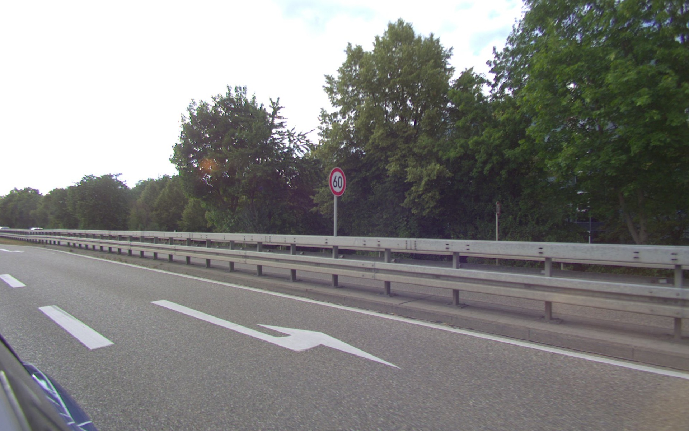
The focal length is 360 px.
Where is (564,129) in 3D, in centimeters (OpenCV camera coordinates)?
(822, -302, 1306)

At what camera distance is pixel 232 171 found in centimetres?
2738

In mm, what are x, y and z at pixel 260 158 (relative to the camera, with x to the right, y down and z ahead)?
(-5724, -3978, 26081)

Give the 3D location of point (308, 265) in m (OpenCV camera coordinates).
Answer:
(-0.65, 1.04, 7.49)

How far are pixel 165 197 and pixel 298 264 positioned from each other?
6336 cm

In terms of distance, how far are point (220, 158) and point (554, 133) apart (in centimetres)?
2190

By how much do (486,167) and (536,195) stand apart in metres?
5.07

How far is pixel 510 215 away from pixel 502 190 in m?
1.24

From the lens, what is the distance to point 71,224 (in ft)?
219

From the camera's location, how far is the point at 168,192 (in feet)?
213

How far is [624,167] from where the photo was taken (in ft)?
41.4

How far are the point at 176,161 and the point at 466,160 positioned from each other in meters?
23.8

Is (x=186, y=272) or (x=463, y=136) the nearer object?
(x=186, y=272)

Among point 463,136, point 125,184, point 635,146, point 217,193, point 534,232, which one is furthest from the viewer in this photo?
point 125,184

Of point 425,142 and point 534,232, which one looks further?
point 425,142

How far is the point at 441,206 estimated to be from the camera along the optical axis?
19.4 meters

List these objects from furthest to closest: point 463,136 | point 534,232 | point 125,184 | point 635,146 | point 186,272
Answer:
point 125,184
point 463,136
point 534,232
point 635,146
point 186,272

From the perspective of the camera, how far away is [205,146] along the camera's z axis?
29.9 m

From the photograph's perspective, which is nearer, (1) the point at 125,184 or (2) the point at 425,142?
(2) the point at 425,142

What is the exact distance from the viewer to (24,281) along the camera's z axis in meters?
9.60

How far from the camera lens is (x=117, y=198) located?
57.6 meters

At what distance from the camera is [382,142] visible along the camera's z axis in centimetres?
1788

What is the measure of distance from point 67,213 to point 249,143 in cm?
6050
